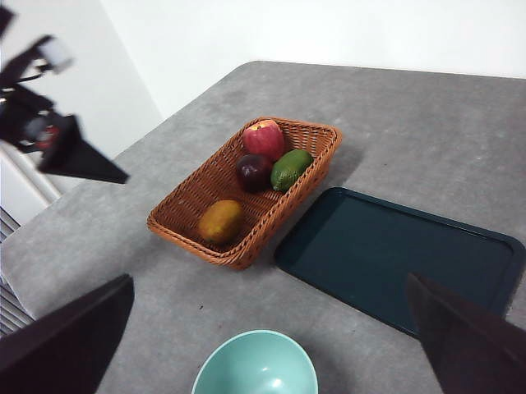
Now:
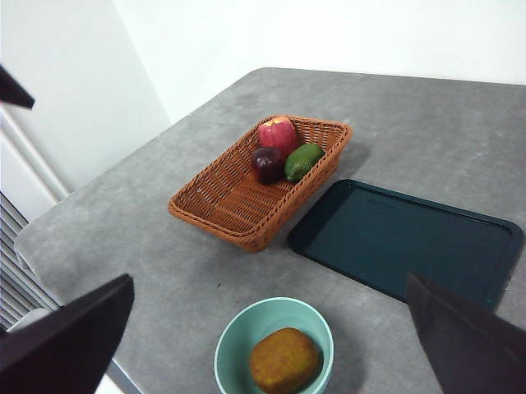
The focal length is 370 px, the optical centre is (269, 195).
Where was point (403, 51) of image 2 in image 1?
[397, 43]
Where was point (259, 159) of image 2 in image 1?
[243, 168]
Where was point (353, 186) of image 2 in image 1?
[344, 195]
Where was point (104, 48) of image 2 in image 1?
[89, 42]
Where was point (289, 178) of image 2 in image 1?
[276, 188]
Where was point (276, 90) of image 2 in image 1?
[265, 86]
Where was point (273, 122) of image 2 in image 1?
[259, 126]
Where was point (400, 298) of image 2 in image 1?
[393, 325]
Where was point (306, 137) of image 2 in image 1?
[294, 140]
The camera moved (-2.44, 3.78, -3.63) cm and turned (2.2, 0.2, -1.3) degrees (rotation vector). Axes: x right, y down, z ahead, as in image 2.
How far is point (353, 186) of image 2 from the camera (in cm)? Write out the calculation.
Match in image 1: (344, 195)
Lens distortion: small
Corrected for the turn = (344, 195) rotated by (-2.2, -0.2, 1.3) degrees = (343, 211)
Shift in y = 211 - 186 = 25 px
Pixels from centre = 211 - 195 = 16 px
Depth = (focal length * move down - pixels from centre * move ahead) / shift = (370 * 3.78 - 16 * (-3.63)) / 25 = (1398.6 - (-58.08)) / 25 = 1456.68 / 25 = 58.3 cm
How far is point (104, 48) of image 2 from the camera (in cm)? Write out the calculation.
Match in image 1: (89, 42)
Lens distortion: small
Corrected for the turn = (89, 42) rotated by (-2.2, -0.2, 1.3) degrees = (93, 54)
Shift in x = 93 - 104 = -11 px
Pixels from centre = 93 - 269 = -176 px
Depth = (focal length * move right - pixels from centre * move ahead) / shift = (370 * (-2.44) - (-176) * (-3.63)) / (-11) = (-902.8 - 638.88) / (-11) = -1541.68 / (-11) = 140.2 cm
